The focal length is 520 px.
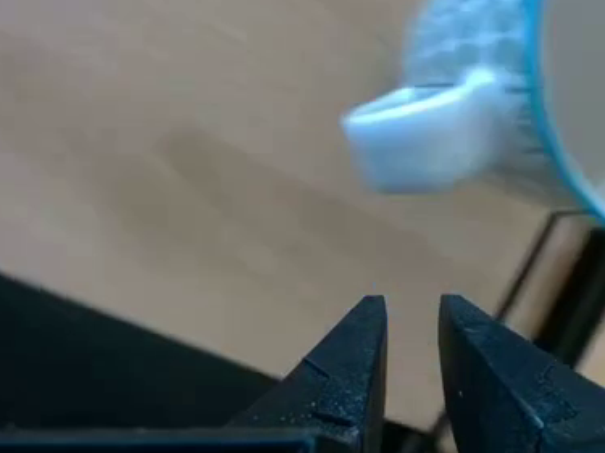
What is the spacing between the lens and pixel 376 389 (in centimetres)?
7.9

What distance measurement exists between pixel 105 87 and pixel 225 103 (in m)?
0.038

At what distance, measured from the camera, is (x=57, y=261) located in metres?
0.189

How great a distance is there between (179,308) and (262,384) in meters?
0.045

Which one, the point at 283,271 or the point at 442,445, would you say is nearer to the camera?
the point at 283,271

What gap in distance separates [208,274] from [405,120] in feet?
0.374

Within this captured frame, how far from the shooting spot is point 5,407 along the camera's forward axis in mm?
202

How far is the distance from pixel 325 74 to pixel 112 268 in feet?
0.329

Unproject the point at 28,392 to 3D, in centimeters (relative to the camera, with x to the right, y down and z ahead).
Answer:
(-9.7, 6.0, 20.1)

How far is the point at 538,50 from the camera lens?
8.9 centimetres

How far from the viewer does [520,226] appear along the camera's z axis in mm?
206

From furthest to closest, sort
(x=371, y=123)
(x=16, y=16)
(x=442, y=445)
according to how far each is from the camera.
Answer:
(x=442, y=445)
(x=16, y=16)
(x=371, y=123)

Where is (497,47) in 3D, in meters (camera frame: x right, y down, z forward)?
(0.038, -0.035, 0.099)

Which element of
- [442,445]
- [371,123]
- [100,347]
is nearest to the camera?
[371,123]

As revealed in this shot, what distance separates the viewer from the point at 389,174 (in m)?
0.107

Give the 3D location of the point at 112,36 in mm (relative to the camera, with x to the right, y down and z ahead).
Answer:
(-60, -61, 179)

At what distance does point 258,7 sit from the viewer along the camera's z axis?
0.599ft

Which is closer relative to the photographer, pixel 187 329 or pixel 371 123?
pixel 371 123

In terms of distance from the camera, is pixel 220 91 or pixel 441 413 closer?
pixel 220 91

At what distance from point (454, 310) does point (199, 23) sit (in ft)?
0.447

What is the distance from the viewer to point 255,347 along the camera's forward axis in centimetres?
20.1

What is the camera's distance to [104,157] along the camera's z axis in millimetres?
185
